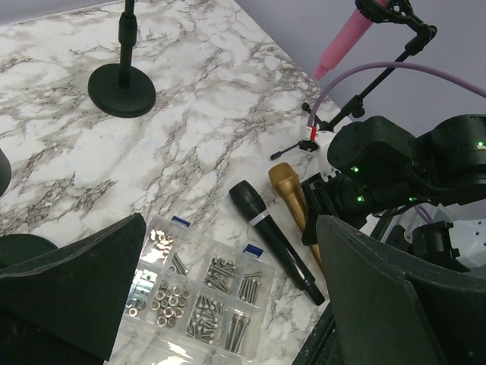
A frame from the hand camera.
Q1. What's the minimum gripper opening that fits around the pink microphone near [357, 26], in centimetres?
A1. That'd be about 3.0 centimetres.

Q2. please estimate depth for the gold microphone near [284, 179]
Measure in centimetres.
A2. 49.8 centimetres from the camera.

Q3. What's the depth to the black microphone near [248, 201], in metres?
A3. It's 0.477 metres away.

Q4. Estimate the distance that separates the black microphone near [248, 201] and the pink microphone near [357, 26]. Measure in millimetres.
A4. The distance is about 307 millimetres.

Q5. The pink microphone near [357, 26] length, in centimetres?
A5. Probably 13.1 centimetres.

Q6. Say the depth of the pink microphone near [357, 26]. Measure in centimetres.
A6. The depth is 43.2 centimetres.

